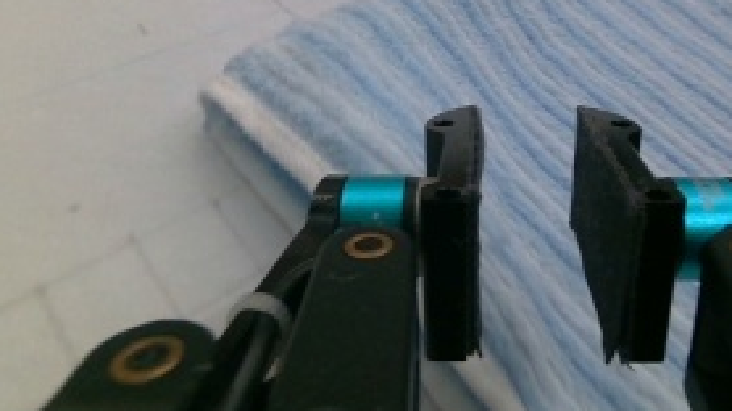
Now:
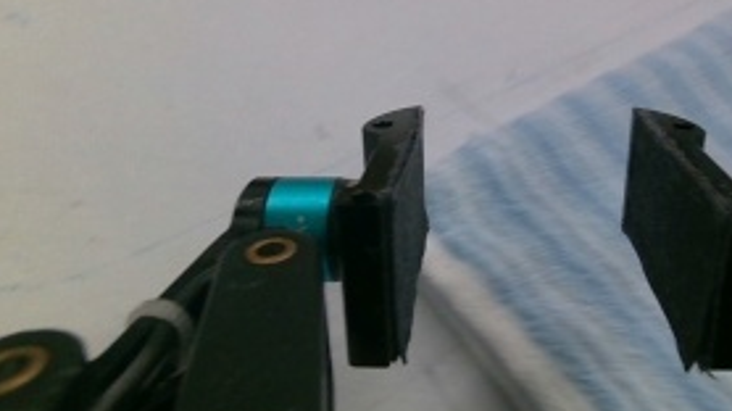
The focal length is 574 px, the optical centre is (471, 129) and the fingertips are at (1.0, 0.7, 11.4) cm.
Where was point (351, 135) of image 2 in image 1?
[168, 32]
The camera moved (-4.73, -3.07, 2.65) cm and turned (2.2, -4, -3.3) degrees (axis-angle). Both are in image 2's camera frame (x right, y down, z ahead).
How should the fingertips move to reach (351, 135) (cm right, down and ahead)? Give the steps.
In image 1: (168, 32)
Lens distortion: small
With the camera's turn undone = (168, 32) rotated by (-2.2, 4, 3.3) degrees = (224, 42)
Shift in x = 224 - 351 = -127 px
Pixels from centre = 224 - 471 = -247 px
Depth = (focal length * move right - pixels from centre * move ahead) / shift = (574 * (-4.73) - (-247) * 2.65) / (-127) = (-2715.02 - (-654.55)) / (-127) = -2060.47 / (-127) = 16.2 cm
Right of the camera = (x - centre x) * depth / focal length = (351 - 471) * 16.2 / 574 = -3.4 cm
Down from the camera = (y - centre y) * depth / focal length = (135 - 129) * 16.2 / 574 = 0.2 cm
Offset = (right, down, depth) - fingertips = (-3.4, 0.2, 16.2) - (1.0, 0.7, 11.4) = (-4.4, -0.5, 4.8) cm
Between the fingers? no
